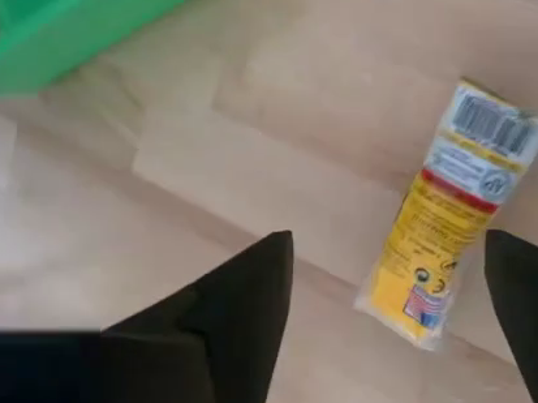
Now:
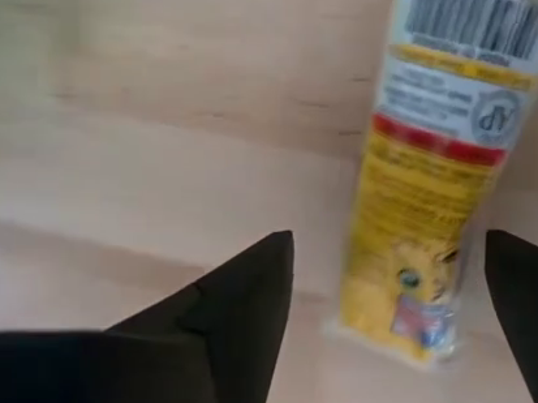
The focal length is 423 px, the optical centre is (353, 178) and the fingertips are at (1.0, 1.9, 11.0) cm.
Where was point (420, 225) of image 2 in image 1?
[436, 241]
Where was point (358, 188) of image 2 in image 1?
[401, 210]
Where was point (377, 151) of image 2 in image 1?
[419, 190]
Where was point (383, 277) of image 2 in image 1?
[404, 271]
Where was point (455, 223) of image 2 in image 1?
[459, 244]
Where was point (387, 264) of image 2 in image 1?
[409, 263]
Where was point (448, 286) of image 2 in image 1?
[447, 285]
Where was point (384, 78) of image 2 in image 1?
[433, 148]
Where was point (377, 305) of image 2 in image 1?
[396, 291]
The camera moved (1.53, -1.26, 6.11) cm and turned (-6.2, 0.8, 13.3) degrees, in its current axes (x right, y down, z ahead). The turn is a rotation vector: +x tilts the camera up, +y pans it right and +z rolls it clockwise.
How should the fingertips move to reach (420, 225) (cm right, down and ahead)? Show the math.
Same point in image 1: (436, 241)
Lens distortion: small
With the camera's turn undone = (436, 241) rotated by (6.2, -0.8, -13.3) degrees = (436, 175)
Parallax in y = 175 - 225 = -50 px
Pixels from centre = 175 - 178 = -3 px
Depth = (focal length * move down - pixels from centre * move ahead) / parallax = (423 * (-1.26) - (-3) * 6.11) / (-50) = (-532.98 - (-18.33)) / (-50) = -514.65 / (-50) = 10.3 cm
Right of the camera = (x - centre x) * depth / focal length = (420 - 353) * 10.3 / 423 = 1.6 cm
Down from the camera = (y - centre y) * depth / focal length = (225 - 178) * 10.3 / 423 = 1.1 cm
From the fingertips = (right, down, depth) - fingertips = (1.6, 1.1, 10.3) - (1.0, 1.9, 11.0) = (0.6, -0.8, -0.7) cm
Is that point where the fingertips would close? yes
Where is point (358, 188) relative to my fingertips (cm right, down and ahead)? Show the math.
Same point in image 1: (401, 210)
Lens distortion: small
With the camera's turn undone = (401, 210) rotated by (6.2, -0.8, -13.3) degrees = (396, 153)
Parallax in x = 396 - 358 = 38 px
Pixels from centre = 396 - 353 = 43 px
Depth = (focal length * move right - pixels from centre * move ahead) / parallax = (423 * 1.53 - 43 * 6.11) / 38 = (647.19 - 262.73) / 38 = 384.46 / 38 = 10.1 cm
Right of the camera = (x - centre x) * depth / focal length = (358 - 353) * 10.1 / 423 = 0.1 cm
Down from the camera = (y - centre y) * depth / focal length = (188 - 178) * 10.1 / 423 = 0.2 cm
From the fingertips = (right, down, depth) - fingertips = (0.1, 0.2, 10.1) - (1.0, 1.9, 11.0) = (-0.9, -1.7, -0.9) cm
Is that point where the fingertips would close? no
